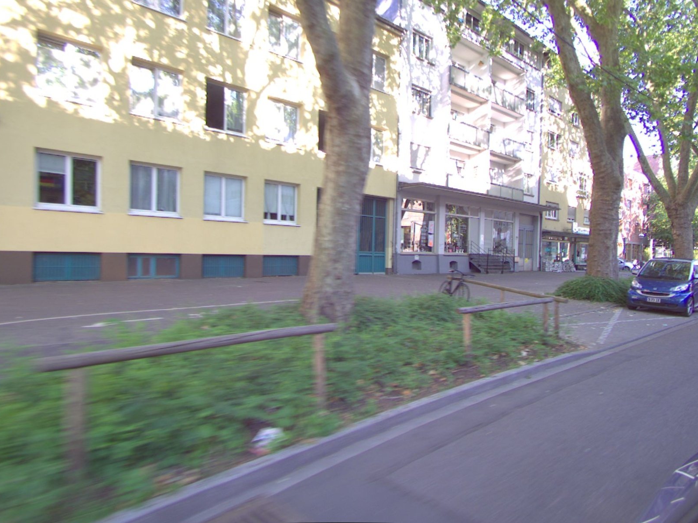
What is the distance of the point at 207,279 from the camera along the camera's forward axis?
631 inches

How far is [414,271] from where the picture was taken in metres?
24.1

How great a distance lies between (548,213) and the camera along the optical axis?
1362 inches

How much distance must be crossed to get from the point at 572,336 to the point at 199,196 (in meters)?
13.1

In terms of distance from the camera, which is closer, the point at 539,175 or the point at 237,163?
the point at 237,163

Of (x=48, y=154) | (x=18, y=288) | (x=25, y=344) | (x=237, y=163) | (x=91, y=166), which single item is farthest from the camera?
(x=237, y=163)

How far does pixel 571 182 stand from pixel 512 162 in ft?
28.1

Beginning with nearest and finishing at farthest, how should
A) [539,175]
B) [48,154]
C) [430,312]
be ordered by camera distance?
[430,312] < [48,154] < [539,175]

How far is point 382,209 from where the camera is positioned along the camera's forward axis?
23218mm

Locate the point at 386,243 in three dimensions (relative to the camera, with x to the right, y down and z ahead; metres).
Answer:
(2.01, -0.92, 23.04)

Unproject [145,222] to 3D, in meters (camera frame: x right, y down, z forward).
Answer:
(-7.06, -1.29, 14.90)

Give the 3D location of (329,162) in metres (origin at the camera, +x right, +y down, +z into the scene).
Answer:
(-0.32, -1.55, 7.02)

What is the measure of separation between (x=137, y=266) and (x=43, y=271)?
2.73 metres

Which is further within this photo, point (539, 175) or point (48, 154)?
point (539, 175)

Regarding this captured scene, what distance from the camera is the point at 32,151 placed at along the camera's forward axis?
12829mm

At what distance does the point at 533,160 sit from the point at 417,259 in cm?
1453

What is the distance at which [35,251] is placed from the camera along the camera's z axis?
42.9ft

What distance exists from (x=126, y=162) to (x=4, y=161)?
10.8 feet

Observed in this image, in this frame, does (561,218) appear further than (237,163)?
Yes

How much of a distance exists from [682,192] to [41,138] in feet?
90.6

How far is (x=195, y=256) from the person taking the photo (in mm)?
16035

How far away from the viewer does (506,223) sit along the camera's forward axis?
31.7 meters

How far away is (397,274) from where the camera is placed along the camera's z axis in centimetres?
2237
